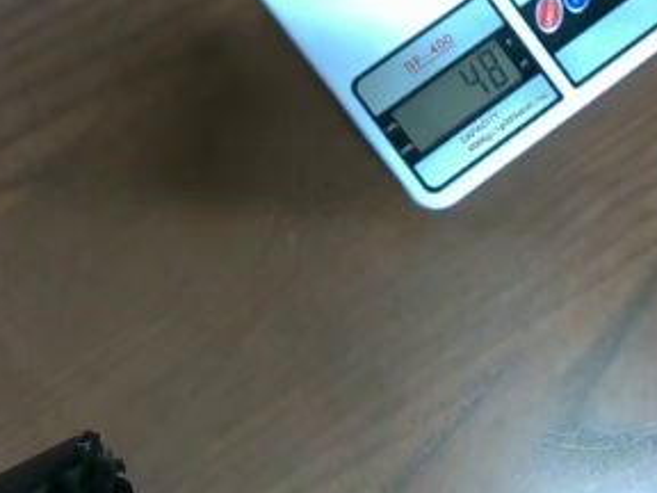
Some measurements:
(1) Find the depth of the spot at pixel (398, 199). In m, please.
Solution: 0.307 metres
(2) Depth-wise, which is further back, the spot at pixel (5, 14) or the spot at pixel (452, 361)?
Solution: the spot at pixel (5, 14)
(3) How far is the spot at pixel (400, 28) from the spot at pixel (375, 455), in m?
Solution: 0.170 metres
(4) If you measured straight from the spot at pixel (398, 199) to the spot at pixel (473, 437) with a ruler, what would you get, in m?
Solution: 0.101 metres
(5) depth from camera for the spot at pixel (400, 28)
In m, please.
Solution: 0.294 metres
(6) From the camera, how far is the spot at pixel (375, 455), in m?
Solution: 0.299 metres
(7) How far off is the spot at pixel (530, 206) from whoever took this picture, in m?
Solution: 0.298 metres
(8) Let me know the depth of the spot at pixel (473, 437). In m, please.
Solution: 0.293 metres
